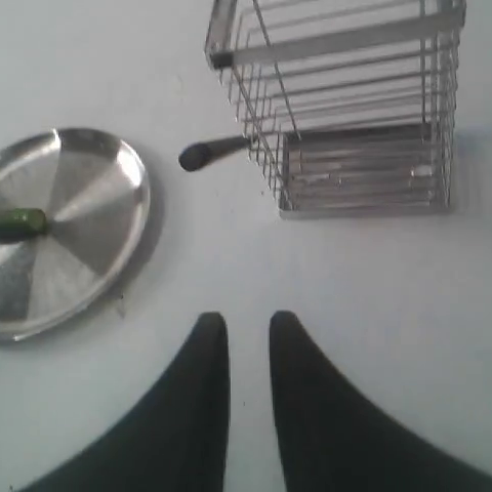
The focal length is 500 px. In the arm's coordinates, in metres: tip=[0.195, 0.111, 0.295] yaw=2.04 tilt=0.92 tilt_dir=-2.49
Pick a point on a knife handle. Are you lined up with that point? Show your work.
Knife handle: at (211, 153)
Going straight down, the gripper lands at: (318, 476)
Error right in the image ≈ -0.093 m
Error up in the image ≈ 0.319 m
Image right, in the arm's axes = (cos(yaw), sin(yaw)) = (cos(2.04), sin(2.04)) = (-0.452, 0.892)
Image up, in the arm's axes = (-sin(yaw), cos(yaw)) = (-0.892, -0.452)
Move = error right × image right + error up × image up = -0.093 × (-0.452, 0.892) + 0.319 × (-0.892, -0.452) = (-0.243, -0.227) m
New position = tip + move = (0.195, 0.111) + (-0.243, -0.227) = (-0.048, -0.116) m
Length of the move = √((-0.243)² + (-0.227)²) = 0.333 m
Lined up (within 0.02 m)? 0.333 ≥ 0.02, so no
